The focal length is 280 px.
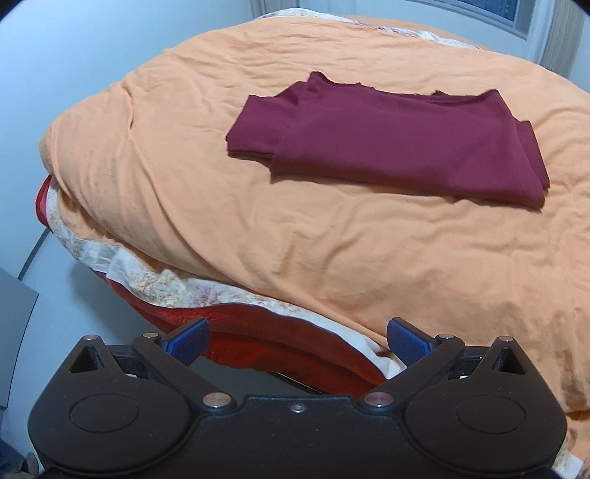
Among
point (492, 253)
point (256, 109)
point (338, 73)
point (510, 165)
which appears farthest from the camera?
point (338, 73)

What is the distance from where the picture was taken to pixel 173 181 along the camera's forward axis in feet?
1.191

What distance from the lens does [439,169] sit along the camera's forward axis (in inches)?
12.62

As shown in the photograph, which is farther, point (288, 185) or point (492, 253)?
point (288, 185)

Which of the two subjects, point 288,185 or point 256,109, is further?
point 256,109

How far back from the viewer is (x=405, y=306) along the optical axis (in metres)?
0.260

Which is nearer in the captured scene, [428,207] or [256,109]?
[428,207]

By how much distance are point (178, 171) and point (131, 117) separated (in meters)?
0.304

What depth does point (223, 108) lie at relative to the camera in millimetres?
471

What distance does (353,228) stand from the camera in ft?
0.978

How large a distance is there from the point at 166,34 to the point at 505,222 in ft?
7.562

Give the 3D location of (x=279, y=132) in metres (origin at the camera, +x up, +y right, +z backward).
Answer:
(0.181, -0.028, -0.384)

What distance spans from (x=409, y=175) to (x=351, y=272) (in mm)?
152

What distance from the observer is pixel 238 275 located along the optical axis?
294 mm

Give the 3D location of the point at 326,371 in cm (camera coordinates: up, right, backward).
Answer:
(-13.7, 3.2, -30.0)

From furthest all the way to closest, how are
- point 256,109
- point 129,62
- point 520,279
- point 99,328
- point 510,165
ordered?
1. point 129,62
2. point 99,328
3. point 256,109
4. point 510,165
5. point 520,279

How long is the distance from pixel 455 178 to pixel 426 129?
0.366ft

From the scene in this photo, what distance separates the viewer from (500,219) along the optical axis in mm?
292

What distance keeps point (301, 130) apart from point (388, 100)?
0.189m

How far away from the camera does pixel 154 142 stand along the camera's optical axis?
0.426 m

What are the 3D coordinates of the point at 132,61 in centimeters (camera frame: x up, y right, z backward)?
(130.3, -112.8, -127.2)

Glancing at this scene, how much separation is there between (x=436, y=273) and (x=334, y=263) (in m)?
0.107

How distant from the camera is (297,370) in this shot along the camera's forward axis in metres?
0.317
